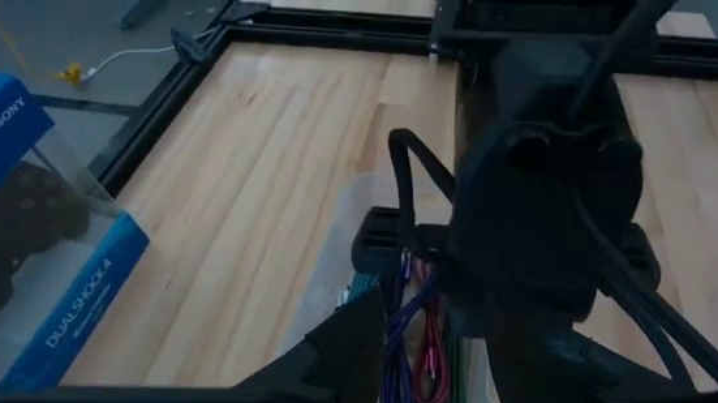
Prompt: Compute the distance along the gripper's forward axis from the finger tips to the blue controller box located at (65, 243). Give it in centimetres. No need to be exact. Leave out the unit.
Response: 22

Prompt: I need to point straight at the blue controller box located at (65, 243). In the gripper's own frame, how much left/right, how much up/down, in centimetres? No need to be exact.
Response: left 28, down 6

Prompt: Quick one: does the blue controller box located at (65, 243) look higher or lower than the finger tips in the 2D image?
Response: higher

